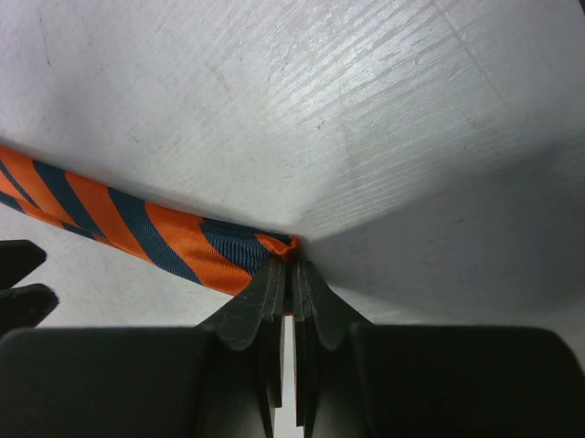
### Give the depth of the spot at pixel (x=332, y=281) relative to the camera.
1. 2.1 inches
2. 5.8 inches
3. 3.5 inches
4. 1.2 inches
2

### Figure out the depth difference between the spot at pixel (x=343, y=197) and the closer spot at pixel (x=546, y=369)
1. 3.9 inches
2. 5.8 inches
1

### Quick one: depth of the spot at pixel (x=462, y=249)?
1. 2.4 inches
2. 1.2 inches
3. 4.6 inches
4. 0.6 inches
3

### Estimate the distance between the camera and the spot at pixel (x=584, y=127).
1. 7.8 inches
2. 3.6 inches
2

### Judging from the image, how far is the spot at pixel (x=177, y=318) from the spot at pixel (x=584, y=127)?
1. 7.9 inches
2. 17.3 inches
1

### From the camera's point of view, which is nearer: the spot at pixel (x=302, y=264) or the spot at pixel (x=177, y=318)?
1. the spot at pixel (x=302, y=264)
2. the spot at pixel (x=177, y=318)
1

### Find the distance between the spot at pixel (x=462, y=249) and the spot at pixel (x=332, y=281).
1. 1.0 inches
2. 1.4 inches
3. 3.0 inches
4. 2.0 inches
4

